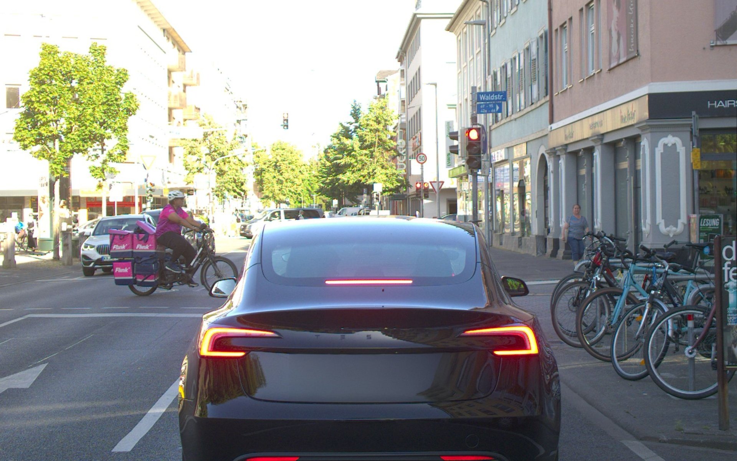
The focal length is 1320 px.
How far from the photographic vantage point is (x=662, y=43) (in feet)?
89.6

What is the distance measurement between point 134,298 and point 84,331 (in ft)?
20.0

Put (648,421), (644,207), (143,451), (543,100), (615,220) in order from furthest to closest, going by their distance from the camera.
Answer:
(543,100), (615,220), (644,207), (648,421), (143,451)

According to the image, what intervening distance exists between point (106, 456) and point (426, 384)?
10.3 ft

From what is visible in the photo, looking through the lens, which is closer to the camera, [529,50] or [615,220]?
[615,220]

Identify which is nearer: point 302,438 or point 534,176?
point 302,438

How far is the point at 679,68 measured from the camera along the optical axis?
27.1 metres

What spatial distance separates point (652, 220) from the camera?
30048 mm

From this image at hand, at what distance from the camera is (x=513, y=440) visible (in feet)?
18.6

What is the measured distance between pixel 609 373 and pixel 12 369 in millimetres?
5680

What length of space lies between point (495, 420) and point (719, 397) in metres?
4.62

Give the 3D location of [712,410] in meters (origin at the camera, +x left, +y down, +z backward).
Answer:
(-2.54, 1.35, -9.66)

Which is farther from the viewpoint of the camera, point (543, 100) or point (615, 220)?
point (543, 100)

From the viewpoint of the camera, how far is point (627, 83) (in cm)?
3077

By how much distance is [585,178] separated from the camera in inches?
1468

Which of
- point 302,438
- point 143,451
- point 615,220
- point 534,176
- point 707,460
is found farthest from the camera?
point 534,176

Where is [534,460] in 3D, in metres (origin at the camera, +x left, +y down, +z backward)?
(-0.74, 1.02, -5.75)

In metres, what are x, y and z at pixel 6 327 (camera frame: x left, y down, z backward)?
(4.79, 1.35, -17.52)

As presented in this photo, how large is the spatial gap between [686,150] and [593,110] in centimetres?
819

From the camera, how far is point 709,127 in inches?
987

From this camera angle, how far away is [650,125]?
27766 mm

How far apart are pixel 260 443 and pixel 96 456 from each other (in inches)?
110

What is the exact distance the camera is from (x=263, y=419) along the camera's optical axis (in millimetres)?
5722
